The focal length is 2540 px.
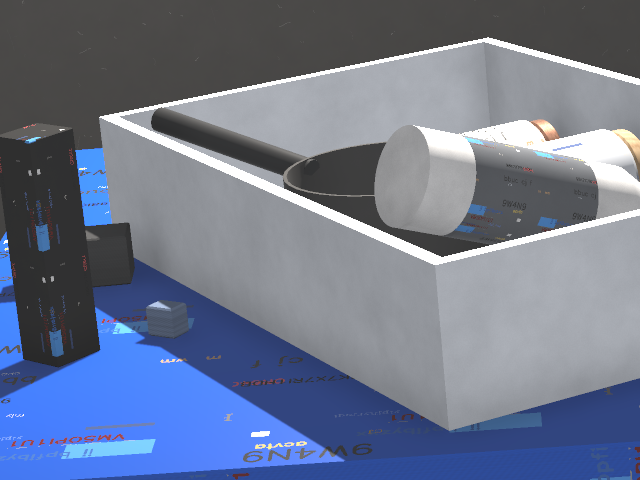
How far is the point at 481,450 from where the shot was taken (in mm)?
1713

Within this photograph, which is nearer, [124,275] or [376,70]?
[124,275]

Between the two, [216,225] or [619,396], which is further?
[216,225]

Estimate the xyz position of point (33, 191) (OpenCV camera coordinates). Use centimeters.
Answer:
(-21.7, -3.7, 192.5)

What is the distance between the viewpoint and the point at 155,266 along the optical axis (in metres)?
2.193

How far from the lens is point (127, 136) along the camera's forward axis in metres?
2.187

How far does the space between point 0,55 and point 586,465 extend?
2.933 meters

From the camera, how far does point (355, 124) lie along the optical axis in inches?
92.33

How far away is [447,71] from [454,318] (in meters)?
0.676

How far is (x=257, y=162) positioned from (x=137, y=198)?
0.121 meters

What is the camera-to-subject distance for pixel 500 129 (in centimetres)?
225.6

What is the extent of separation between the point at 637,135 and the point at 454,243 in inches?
10.04

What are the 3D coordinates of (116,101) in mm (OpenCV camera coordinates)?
(-366, -249, 4567)

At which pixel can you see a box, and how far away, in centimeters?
(47,244), 193.9 centimeters

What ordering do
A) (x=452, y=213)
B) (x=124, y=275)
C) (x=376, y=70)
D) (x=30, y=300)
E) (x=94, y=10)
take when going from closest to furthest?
(x=452, y=213), (x=30, y=300), (x=124, y=275), (x=376, y=70), (x=94, y=10)

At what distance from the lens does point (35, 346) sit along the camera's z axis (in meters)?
1.975

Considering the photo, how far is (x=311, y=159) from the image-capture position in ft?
6.952

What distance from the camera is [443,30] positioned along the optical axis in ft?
15.272
